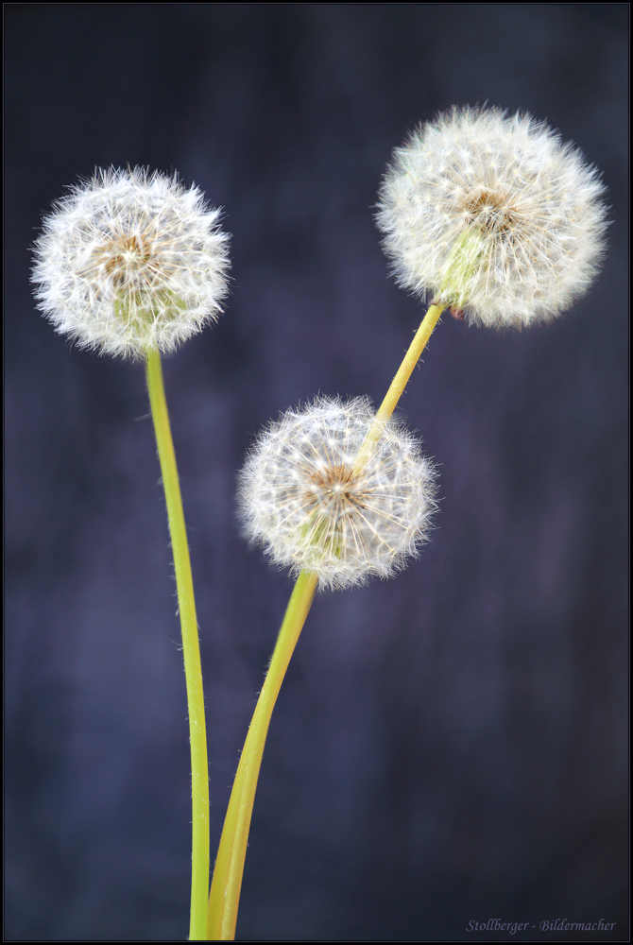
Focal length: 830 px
Question: Work out how far the dandelion seed at [492, 217] is from the camera's viewpoint. Give it in cm. Answer in JSON.
Answer: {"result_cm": 16.3}

Question: Tell me which of the spot at [533, 533] and the spot at [163, 242] sits nearer to the lens. Answer in JSON.
Answer: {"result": "spot at [163, 242]"}

Question: Distance of the spot at [540, 404] from the lens in cm? Answer in JSON.
Answer: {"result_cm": 22.6}

Question: How far away from the viewer does the spot at [363, 485] sit in cm? Answer in JSON.
Answer: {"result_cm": 15.4}

